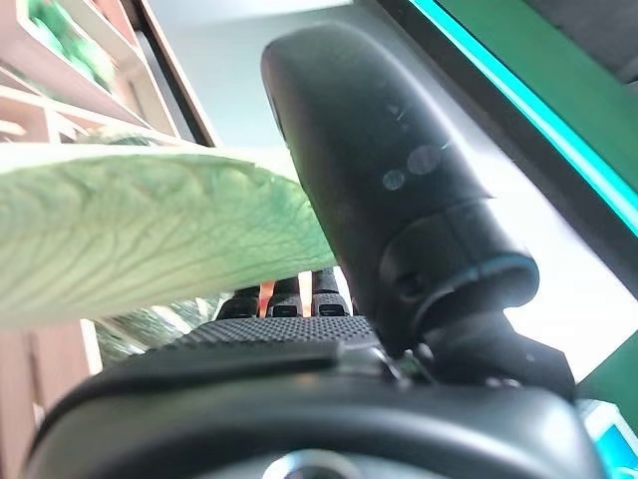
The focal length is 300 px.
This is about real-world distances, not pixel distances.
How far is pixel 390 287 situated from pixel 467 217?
1.9 centimetres

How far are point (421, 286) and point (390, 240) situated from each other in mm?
10

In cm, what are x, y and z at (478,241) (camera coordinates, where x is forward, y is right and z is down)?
(5.5, 2.9, 0.1)

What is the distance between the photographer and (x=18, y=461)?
250 mm

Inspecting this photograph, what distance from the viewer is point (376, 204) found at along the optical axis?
2.45 inches

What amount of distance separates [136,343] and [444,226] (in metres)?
0.320

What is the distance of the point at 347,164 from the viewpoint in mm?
66

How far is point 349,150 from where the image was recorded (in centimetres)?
6.6

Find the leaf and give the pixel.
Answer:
[141,240]

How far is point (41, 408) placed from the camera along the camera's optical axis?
260 mm

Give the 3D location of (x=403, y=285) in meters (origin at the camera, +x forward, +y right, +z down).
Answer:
(0.058, 0.017, 0.010)

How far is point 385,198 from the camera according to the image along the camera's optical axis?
6.2 centimetres

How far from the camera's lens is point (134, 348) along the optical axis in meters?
0.288

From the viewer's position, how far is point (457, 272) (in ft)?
0.177
